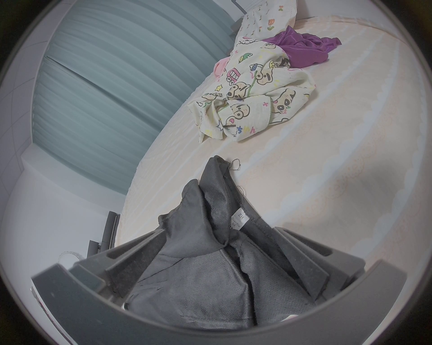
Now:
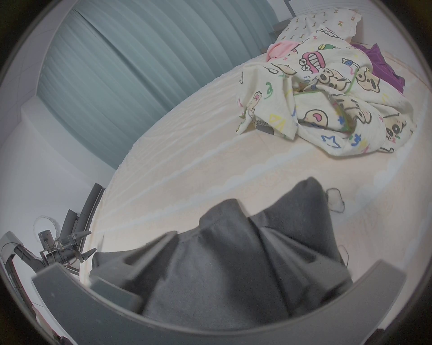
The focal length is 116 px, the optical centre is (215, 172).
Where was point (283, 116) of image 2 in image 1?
[209, 129]
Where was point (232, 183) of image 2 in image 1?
[196, 172]
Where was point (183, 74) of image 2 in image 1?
[165, 96]
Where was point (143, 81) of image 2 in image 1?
[131, 110]
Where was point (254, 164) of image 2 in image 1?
[205, 159]
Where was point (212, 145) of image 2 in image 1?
[188, 154]
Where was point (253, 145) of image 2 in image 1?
[206, 148]
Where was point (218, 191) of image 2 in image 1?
[191, 179]
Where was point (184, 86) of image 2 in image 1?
[169, 106]
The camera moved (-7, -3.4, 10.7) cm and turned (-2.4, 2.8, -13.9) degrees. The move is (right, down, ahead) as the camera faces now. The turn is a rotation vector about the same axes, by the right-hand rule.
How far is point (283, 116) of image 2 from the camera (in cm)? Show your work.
In image 1: (209, 129)
Lens distortion: too large to triangulate
Depth by eye: about 10.4 cm
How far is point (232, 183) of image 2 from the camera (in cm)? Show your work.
In image 1: (196, 172)
Lens distortion: small
Corrected for the turn = (196, 172) rotated by (2.4, -2.8, 13.9) degrees = (191, 162)
Parallax in x = 191 - 232 = -41 px
Pixels from centre = 191 - 215 = -24 px
Depth = (focal length * move right - pixels from centre * move ahead) / parallax = (116 * (-7) - (-24) * 10.7) / (-41) = (-812 - (-256.8)) / (-41) = -555.2 / (-41) = 13.5 cm
